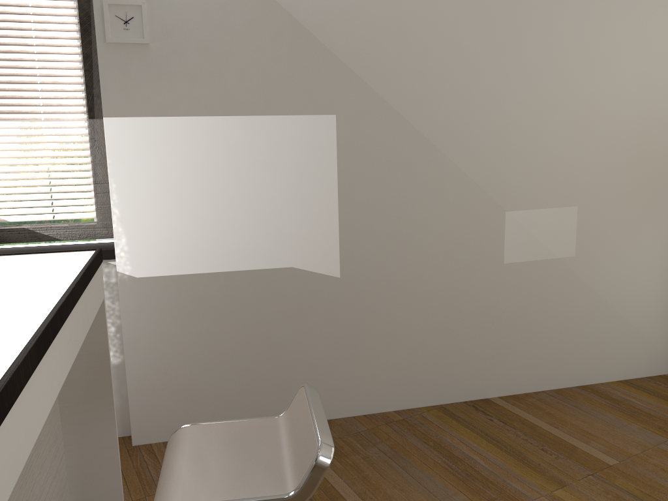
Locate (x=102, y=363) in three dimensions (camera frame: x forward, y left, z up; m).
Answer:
(2.31, 0.93, -0.45)

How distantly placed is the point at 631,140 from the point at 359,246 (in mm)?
1725

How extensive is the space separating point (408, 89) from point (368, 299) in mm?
1121

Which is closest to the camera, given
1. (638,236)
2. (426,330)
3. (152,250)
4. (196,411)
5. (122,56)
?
(122,56)

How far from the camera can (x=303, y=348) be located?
3097mm

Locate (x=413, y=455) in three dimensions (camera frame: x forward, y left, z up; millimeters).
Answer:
(2850, -390, -1011)

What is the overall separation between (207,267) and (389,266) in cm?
96

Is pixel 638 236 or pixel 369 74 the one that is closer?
pixel 369 74

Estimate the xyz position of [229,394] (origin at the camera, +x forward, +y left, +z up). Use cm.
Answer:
(304, 55, -76)

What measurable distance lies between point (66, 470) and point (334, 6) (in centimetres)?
239

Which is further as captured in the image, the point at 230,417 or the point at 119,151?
the point at 230,417

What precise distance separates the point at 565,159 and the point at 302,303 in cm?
169

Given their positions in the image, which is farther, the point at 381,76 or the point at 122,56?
the point at 381,76

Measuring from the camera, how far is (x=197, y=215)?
2.82 meters

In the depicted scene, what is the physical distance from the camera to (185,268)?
2857mm

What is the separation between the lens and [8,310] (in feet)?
4.84

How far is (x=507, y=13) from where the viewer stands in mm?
3017

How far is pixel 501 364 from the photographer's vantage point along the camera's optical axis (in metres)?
3.43

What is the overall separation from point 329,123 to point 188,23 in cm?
80

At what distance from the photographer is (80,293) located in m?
1.77

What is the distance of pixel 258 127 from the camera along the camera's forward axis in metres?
2.81

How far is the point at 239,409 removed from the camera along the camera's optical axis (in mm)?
3072

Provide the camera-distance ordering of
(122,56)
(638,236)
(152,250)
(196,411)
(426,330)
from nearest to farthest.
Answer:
(122,56)
(152,250)
(196,411)
(426,330)
(638,236)
